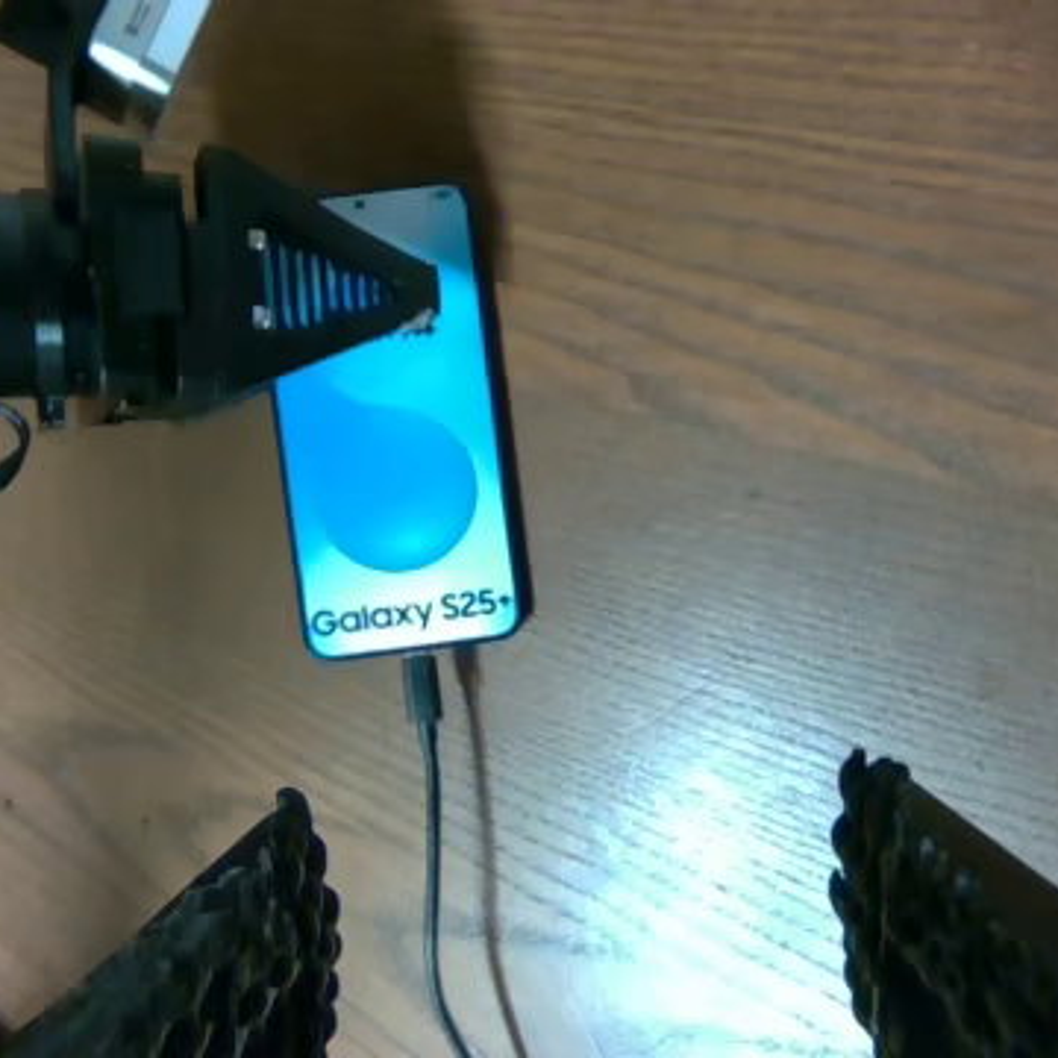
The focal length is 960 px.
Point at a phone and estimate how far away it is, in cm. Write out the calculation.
Position in the image: (395, 409)
Edges: (280, 435), (505, 407)
Size in the image = √((505 - 280)² + (435 - 407)²) = 227 px
Actual size ≈ 7.6 cm
Distance from the camera = focal length · actual size / size in the image = 960 · 7.6 / 227 = 32.1 cm
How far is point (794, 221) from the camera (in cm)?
28.3
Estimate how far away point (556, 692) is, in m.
0.33
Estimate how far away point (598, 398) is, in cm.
31.4
